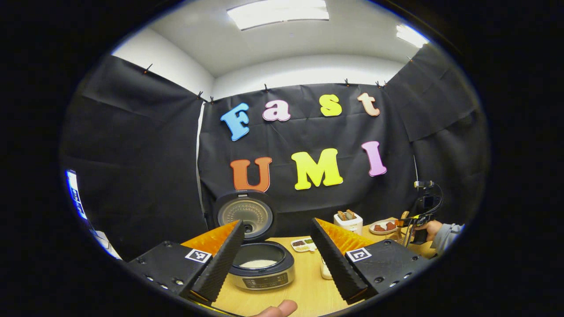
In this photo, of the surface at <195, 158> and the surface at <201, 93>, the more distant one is the surface at <201, 93>.
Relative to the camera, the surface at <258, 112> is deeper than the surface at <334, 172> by 181 mm.
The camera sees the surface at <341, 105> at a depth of 997 mm.
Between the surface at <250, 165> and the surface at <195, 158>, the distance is 451 mm.
